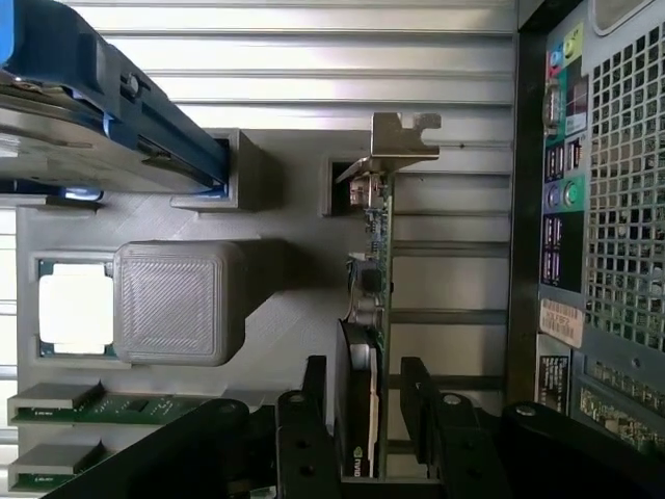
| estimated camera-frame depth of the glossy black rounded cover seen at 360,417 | 15.9 centimeters. |
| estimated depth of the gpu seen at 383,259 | 15.6 centimeters. |
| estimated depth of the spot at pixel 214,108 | 23.8 centimeters. |
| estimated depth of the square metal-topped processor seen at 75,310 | 22.3 centimeters. |
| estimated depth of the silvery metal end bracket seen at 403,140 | 10.9 centimeters. |
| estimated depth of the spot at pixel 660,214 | 13.6 centimeters. |
